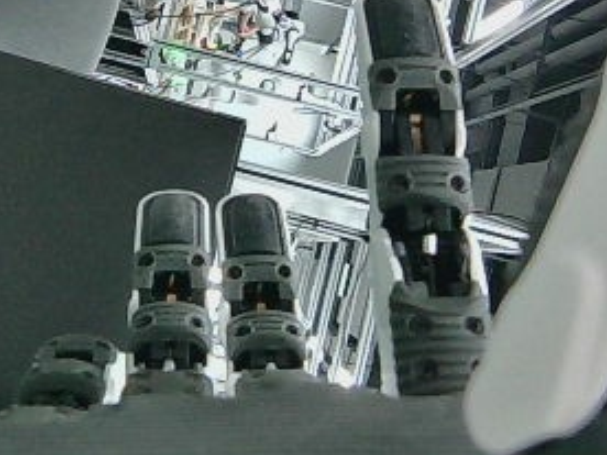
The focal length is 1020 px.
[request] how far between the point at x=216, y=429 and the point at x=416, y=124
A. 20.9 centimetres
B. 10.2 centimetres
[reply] B
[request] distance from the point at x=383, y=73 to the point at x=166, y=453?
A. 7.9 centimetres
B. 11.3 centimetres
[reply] B
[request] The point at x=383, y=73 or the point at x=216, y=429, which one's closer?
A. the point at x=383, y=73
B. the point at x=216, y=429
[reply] B
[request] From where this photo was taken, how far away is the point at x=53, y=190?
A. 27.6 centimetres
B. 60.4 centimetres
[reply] B
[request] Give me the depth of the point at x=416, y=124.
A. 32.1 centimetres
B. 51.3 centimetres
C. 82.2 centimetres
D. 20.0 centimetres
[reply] D
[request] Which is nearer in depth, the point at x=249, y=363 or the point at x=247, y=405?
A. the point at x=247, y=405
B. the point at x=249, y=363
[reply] A
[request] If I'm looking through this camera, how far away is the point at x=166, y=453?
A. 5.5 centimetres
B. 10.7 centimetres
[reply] B
